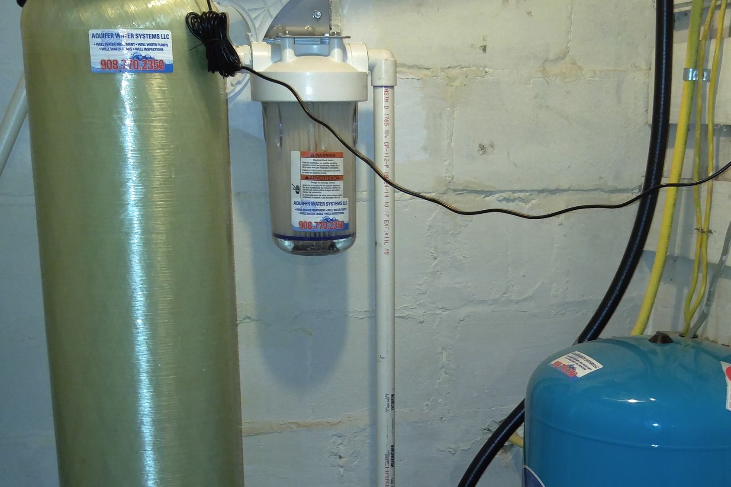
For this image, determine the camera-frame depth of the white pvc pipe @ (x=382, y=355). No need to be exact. Around 193cm
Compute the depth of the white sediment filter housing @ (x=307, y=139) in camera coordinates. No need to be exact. Around 174cm
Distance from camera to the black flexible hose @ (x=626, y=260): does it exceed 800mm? Yes
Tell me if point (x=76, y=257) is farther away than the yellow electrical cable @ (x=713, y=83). No
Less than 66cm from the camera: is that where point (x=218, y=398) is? No
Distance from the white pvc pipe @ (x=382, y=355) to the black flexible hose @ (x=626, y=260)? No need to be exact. Around 44cm
